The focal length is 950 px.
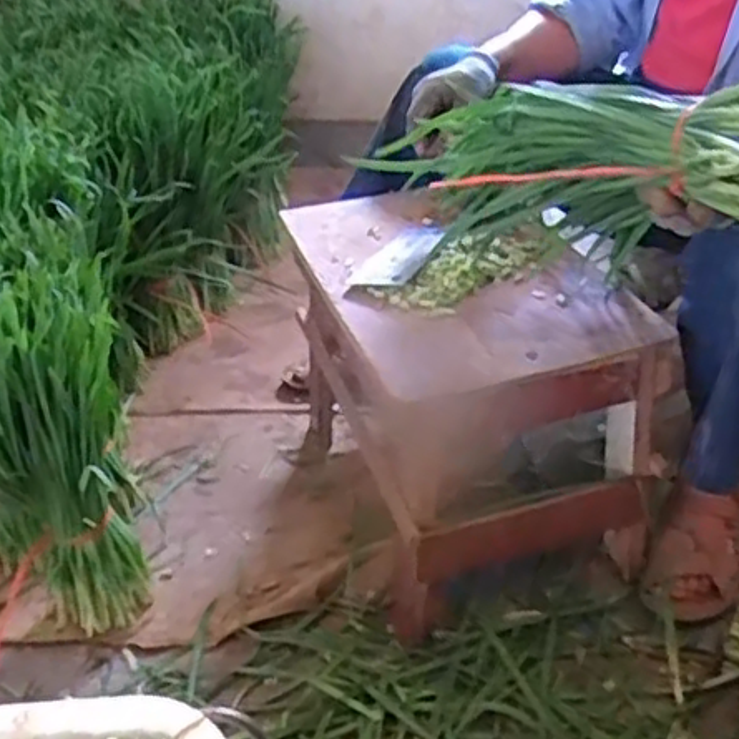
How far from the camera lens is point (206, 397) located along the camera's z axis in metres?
1.671

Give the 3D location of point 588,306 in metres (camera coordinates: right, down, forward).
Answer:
(0.242, -0.070, 1.037)

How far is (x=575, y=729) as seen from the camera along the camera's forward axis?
97.4cm

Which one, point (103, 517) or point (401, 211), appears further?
point (401, 211)

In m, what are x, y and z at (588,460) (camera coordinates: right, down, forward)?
(0.274, 0.114, 1.177)

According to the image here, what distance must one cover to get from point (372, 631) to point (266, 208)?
116.3cm

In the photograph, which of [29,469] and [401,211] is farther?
[401,211]

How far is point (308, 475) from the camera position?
143.2cm

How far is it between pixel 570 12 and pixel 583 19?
39 millimetres

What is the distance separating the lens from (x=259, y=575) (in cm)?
124.0

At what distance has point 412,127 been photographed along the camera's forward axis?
43.84 inches

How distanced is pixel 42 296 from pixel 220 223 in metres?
0.939

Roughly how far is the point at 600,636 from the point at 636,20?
86.1 cm

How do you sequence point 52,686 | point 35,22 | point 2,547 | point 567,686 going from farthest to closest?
1. point 35,22
2. point 2,547
3. point 52,686
4. point 567,686

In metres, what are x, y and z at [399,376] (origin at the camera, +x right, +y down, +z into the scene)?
(0.030, 0.007, 0.957)

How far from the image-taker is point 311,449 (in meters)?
1.475

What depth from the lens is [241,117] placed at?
1902 mm

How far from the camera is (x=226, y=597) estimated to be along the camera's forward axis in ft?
3.975

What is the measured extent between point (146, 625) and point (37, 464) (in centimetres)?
26.6

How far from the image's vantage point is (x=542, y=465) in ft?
3.991

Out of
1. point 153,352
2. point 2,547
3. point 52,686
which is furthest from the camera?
point 153,352

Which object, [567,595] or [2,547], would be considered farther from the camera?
[2,547]

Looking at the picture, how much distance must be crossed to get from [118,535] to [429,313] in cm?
47.2
